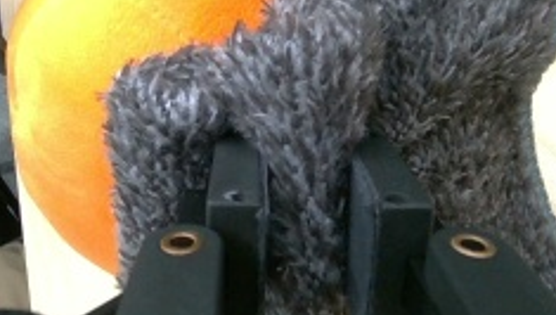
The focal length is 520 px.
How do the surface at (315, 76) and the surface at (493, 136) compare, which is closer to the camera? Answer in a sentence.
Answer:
Between the surface at (315, 76) and the surface at (493, 136), the lens is nearest to the surface at (315, 76).
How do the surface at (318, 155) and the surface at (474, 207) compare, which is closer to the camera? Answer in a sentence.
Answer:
Between the surface at (318, 155) and the surface at (474, 207), the lens is nearest to the surface at (318, 155).
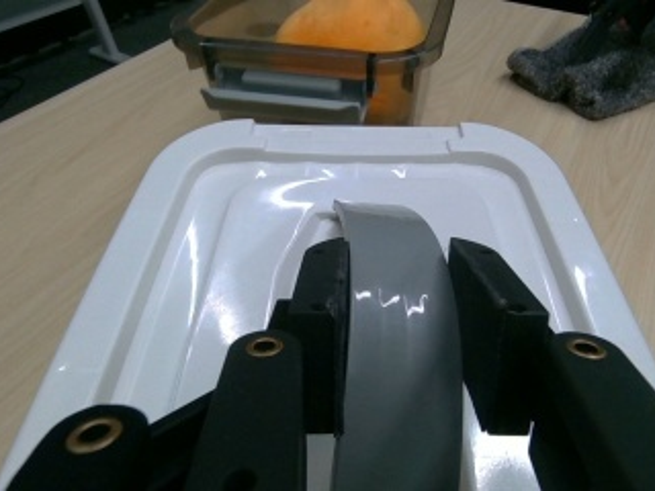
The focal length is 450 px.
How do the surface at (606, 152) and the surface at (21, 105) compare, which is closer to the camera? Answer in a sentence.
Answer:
Between the surface at (606, 152) and the surface at (21, 105), the lens is nearest to the surface at (606, 152).
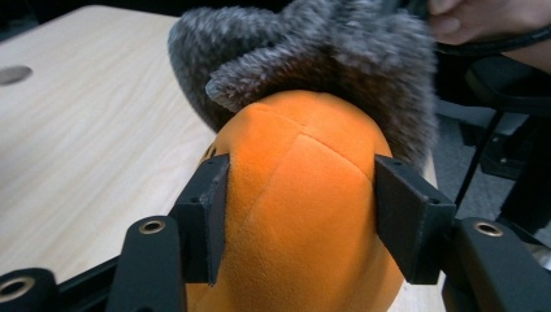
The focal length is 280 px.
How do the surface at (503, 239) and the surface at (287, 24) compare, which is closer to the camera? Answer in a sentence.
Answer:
Between the surface at (503, 239) and the surface at (287, 24), the lens is nearest to the surface at (503, 239).
